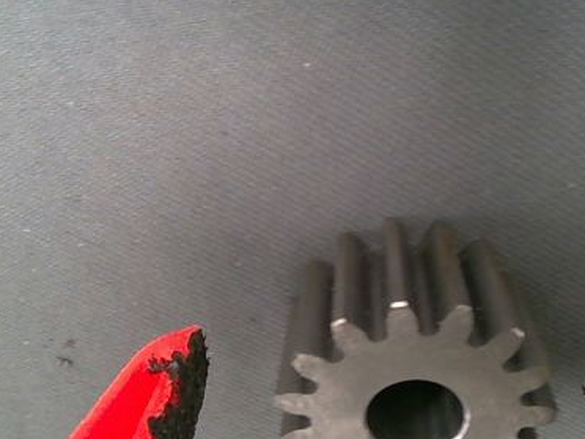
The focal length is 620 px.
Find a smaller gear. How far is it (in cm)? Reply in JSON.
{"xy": [414, 402], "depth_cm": 10.2}
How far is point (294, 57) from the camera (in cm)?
9.3
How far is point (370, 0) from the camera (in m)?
0.089
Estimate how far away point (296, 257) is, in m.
0.109
